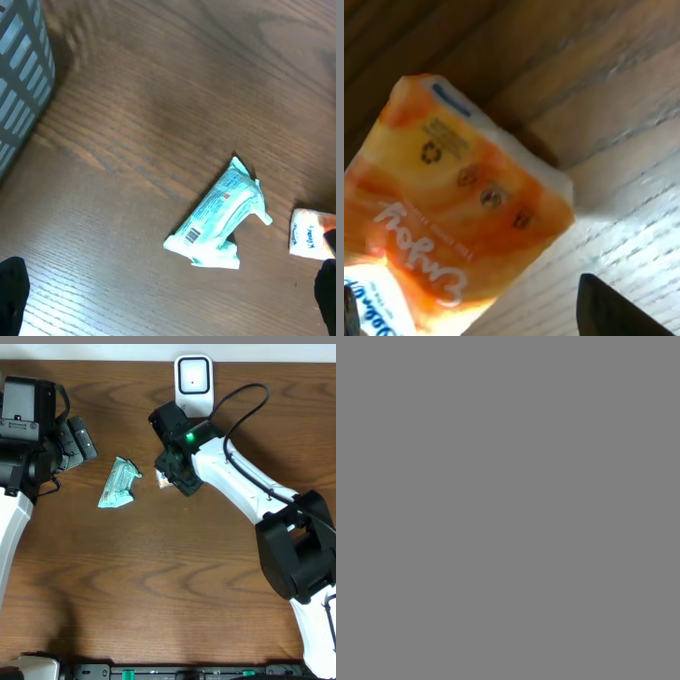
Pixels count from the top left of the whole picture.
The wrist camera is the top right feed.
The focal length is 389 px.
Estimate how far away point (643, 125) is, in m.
0.103
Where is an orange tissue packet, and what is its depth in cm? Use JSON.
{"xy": [436, 219], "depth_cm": 9.4}
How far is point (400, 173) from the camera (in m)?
0.093
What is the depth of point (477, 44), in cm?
10.5
